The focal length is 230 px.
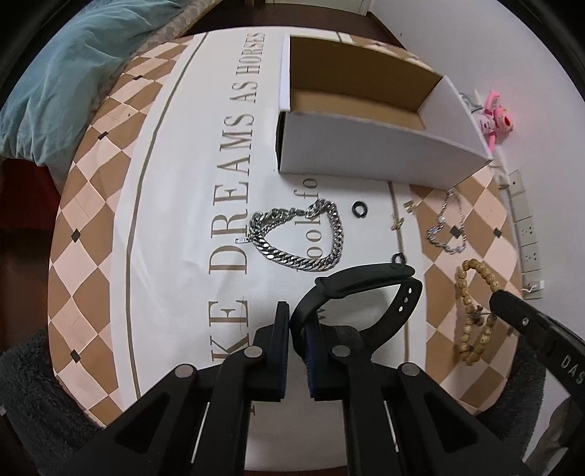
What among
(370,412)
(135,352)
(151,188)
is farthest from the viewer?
(151,188)

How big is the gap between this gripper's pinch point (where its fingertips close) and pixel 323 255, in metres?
0.049

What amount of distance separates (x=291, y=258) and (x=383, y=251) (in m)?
0.074

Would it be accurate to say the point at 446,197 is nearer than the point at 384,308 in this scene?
No

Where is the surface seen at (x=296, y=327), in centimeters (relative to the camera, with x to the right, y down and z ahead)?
(0.1, 3.9, 10.7)

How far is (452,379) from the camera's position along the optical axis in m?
0.149

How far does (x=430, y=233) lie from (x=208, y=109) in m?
0.244

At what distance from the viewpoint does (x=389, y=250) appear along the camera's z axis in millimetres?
170

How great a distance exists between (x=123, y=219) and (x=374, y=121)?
20.4 cm

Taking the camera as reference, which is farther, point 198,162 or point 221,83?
point 221,83

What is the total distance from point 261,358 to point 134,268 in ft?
0.441

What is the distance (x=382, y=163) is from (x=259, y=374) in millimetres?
163

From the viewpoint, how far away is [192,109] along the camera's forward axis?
18.0 cm

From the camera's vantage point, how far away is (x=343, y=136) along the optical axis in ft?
0.420

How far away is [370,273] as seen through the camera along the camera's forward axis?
0.110 meters

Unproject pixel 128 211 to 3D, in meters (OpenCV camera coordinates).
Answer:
(-0.142, -0.032, 0.152)

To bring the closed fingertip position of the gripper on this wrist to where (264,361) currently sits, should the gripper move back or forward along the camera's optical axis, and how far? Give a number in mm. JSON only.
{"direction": "back", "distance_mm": 54}

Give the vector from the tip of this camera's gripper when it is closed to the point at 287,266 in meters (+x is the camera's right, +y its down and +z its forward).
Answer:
(-0.004, -0.023, 0.028)

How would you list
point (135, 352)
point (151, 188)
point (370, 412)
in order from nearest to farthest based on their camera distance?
point (370, 412) < point (135, 352) < point (151, 188)

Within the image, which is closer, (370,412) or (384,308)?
(370,412)

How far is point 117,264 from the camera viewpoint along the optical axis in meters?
0.142

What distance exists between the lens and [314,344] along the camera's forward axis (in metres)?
0.084

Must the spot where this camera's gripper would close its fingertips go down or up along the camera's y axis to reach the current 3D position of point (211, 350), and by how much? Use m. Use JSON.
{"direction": "down", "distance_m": 0.036}

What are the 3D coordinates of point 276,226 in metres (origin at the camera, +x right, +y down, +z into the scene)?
(-0.013, -0.016, 0.164)

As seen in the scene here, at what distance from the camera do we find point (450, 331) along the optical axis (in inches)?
6.31

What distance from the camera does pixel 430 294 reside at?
6.52 inches

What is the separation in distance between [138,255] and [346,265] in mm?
162
